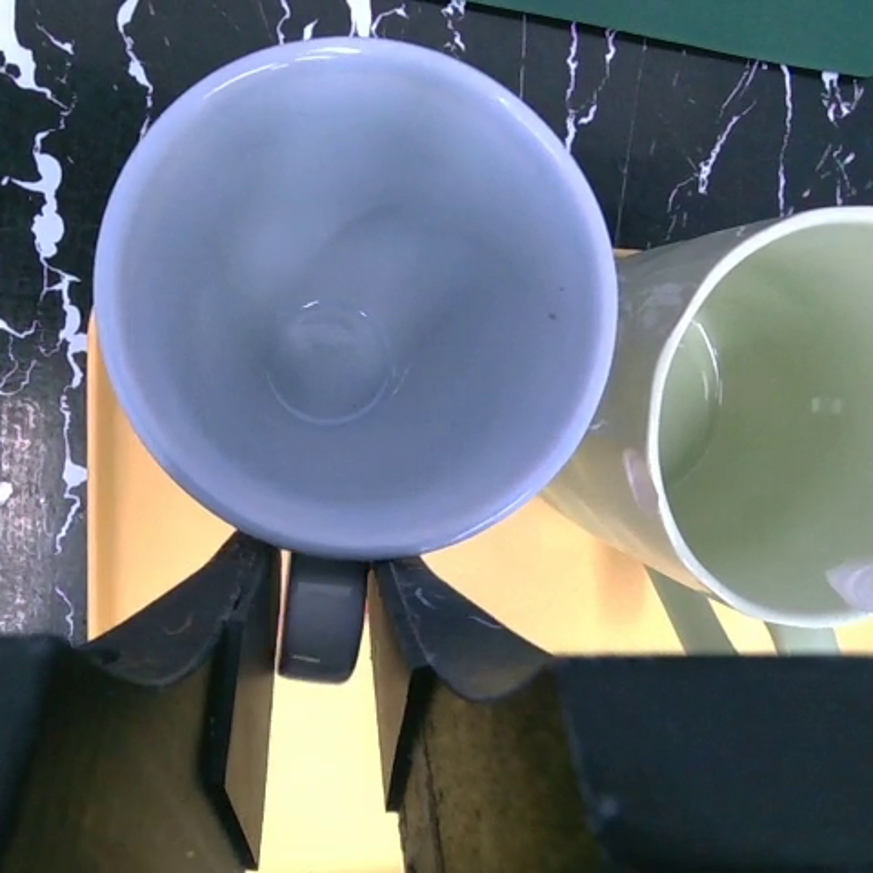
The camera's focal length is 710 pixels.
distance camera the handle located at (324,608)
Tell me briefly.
I'd estimate 11.9 cm.
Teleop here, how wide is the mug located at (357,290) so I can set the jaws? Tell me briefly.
My estimate is 8.4 cm.
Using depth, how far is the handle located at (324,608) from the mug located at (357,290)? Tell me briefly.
I get 7.0 cm.
